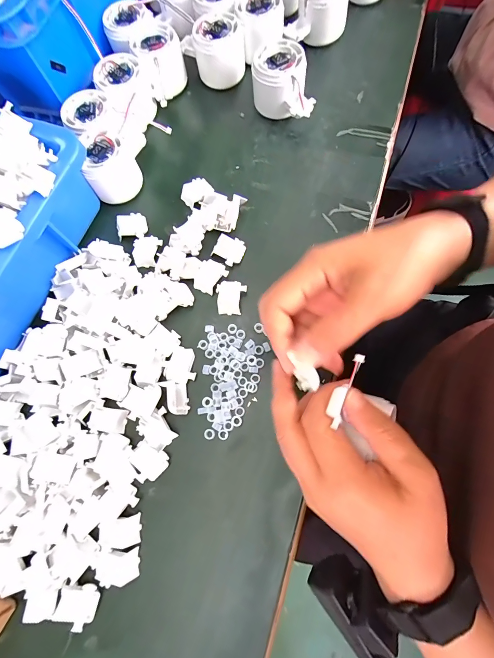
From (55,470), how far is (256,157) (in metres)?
0.370

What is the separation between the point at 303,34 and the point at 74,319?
1.430ft

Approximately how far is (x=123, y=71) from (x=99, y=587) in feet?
1.645

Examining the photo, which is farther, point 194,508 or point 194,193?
point 194,193

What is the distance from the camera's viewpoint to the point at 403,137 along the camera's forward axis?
57.5 centimetres

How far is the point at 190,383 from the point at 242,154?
0.270 metres

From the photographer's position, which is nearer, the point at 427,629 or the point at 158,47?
the point at 427,629

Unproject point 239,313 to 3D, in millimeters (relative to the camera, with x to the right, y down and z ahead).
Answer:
(-7, -15, 303)

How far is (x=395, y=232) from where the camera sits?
0.198m

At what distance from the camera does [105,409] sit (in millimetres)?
284

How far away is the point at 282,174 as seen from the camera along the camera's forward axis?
35.1 cm

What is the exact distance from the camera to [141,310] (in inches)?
11.83

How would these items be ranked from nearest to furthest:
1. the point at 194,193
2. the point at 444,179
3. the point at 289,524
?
the point at 289,524, the point at 194,193, the point at 444,179

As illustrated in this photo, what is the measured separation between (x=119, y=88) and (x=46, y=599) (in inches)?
19.06

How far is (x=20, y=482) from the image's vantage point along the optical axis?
0.811ft

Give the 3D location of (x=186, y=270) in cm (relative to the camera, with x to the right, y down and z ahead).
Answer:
(-6.1, -6.0, 31.6)

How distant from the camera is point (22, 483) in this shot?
0.247 m

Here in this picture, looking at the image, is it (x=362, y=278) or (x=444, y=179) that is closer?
(x=362, y=278)

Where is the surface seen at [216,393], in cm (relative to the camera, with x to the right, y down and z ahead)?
(-2.8, 5.9, 28.1)

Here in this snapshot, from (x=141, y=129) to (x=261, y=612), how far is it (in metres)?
0.470

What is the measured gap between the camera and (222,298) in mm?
306

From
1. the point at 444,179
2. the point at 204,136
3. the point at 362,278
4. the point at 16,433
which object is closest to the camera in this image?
the point at 362,278

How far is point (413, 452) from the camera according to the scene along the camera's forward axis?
18.2 cm
